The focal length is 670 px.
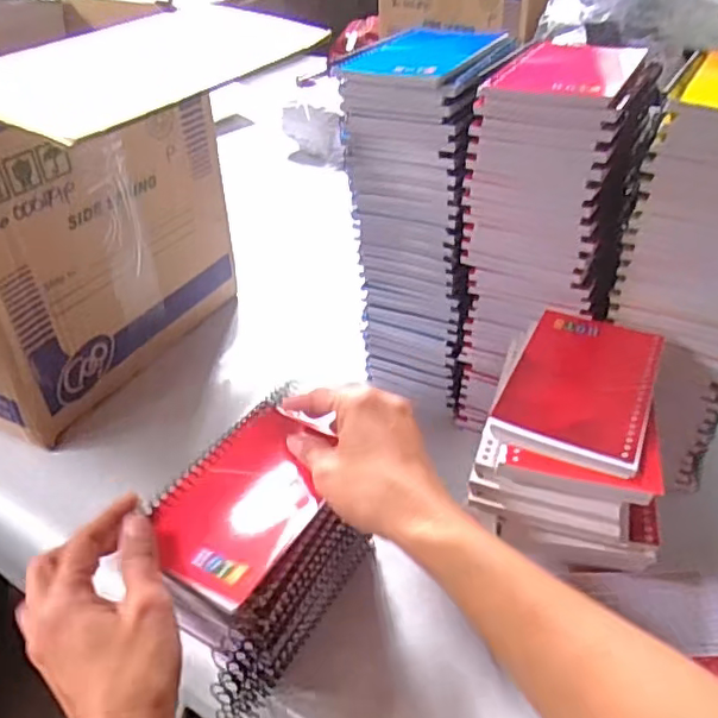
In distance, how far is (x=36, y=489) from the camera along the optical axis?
540mm

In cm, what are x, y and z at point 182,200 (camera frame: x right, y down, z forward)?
(-16.5, -14.8, 62.8)

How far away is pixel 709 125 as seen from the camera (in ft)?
1.248

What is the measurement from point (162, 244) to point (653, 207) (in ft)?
1.372

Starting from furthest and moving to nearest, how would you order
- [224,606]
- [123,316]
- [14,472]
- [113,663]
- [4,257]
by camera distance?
1. [123,316]
2. [14,472]
3. [4,257]
4. [224,606]
5. [113,663]

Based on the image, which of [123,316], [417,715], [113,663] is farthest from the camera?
[123,316]

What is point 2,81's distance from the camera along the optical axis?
411 mm

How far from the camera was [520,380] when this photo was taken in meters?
0.414

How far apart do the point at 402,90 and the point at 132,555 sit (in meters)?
0.332

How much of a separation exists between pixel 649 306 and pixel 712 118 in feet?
0.404

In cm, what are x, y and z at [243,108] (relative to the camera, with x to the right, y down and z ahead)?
(-20.7, -44.6, 119.7)

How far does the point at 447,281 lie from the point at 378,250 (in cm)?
6.2

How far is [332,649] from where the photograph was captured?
1.380 ft

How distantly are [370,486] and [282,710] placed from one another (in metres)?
0.161

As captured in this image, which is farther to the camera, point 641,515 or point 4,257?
point 4,257

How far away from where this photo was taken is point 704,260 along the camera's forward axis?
0.416 meters

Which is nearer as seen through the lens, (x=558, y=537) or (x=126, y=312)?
(x=558, y=537)

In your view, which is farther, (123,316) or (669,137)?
(123,316)

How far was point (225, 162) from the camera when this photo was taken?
103.4 cm

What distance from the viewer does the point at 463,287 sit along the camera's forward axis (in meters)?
0.511

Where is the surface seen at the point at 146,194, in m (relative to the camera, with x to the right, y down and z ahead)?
(-0.185, -0.144, 0.586)

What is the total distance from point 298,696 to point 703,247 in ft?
1.195

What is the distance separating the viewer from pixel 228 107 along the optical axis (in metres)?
1.179
